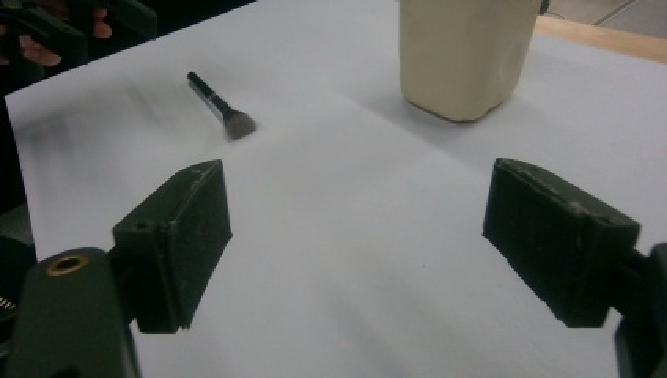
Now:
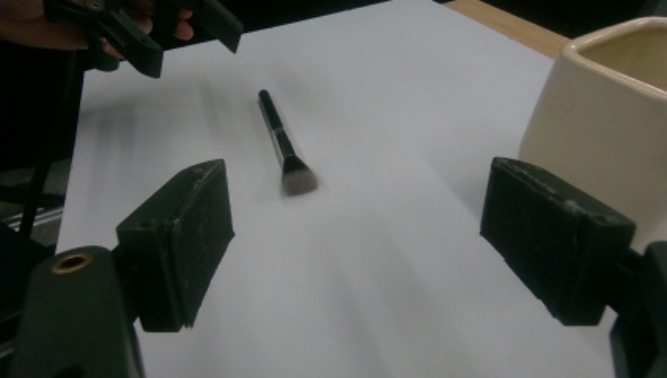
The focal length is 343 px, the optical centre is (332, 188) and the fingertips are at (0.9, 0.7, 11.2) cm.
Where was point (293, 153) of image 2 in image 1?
[228, 107]
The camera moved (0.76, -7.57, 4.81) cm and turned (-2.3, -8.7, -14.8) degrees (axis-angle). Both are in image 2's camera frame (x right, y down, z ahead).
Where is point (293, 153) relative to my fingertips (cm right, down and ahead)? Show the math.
In image 1: (228, 107)
Lens distortion: small
Without the rotation = (228, 107) rotated by (2.3, 8.7, 14.8) degrees = (307, 78)
Parallax in y = 78 - 153 = -75 px
Pixels from centre = 78 - 188 = -110 px
Depth = (focal length * move down - pixels from centre * move ahead) / parallax = (343 * (-7.57) - (-110) * 4.81) / (-75) = (-2596.51 - (-529.1)) / (-75) = -2067.41 / (-75) = 27.6 cm
Right of the camera = (x - centre x) * depth / focal length = (293 - 332) * 27.6 / 343 = -3.1 cm
Down from the camera = (y - centre y) * depth / focal length = (153 - 188) * 27.6 / 343 = -2.8 cm
From the fingertips = (right, down, depth) - fingertips = (-3.1, -2.8, 27.6) - (0.9, 0.7, 11.2) = (-4.0, -3.5, 16.4) cm
Between the fingers? no
